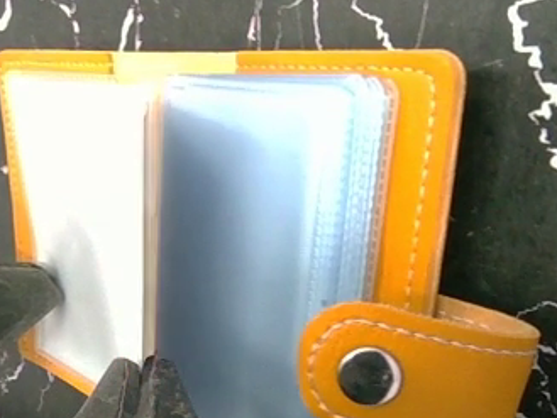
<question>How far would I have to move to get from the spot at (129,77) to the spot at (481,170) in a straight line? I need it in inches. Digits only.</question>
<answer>3.5</answer>
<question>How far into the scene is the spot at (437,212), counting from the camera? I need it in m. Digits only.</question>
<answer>0.133</answer>
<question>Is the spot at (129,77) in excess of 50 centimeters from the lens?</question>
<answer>no</answer>
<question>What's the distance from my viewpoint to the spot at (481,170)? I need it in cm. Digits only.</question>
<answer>14.1</answer>
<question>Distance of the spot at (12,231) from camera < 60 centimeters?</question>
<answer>yes</answer>
